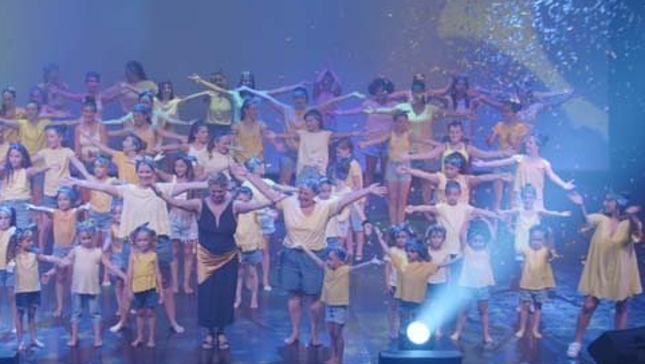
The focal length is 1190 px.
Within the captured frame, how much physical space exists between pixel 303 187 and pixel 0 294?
3.20m

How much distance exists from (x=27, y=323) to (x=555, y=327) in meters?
5.18

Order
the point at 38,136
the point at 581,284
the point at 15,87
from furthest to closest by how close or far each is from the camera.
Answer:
the point at 15,87 > the point at 38,136 > the point at 581,284

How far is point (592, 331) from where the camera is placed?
11.8 m

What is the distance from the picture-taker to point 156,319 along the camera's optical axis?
466 inches

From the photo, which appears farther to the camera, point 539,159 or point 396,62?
point 396,62

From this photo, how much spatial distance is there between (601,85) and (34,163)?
9.29 m

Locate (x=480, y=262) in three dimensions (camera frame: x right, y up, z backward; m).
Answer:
(1.44, -0.73, -10.98)

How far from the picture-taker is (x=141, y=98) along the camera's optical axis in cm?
1448

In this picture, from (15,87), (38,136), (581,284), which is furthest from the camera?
(15,87)

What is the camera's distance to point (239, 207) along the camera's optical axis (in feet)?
35.0

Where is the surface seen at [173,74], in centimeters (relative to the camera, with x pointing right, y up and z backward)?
(-223, 161, -1776)

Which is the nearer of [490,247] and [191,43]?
[490,247]

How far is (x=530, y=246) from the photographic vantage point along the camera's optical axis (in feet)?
36.3

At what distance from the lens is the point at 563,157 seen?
18.3 metres

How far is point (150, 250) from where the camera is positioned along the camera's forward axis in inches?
413

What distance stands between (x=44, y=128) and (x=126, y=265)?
9.41 feet

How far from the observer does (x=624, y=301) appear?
36.7ft

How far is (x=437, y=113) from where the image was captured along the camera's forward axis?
14317 mm

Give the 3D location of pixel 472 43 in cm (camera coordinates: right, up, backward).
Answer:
(224, 207, -1813)

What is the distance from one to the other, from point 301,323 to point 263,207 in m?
1.43

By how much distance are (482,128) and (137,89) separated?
5712 mm
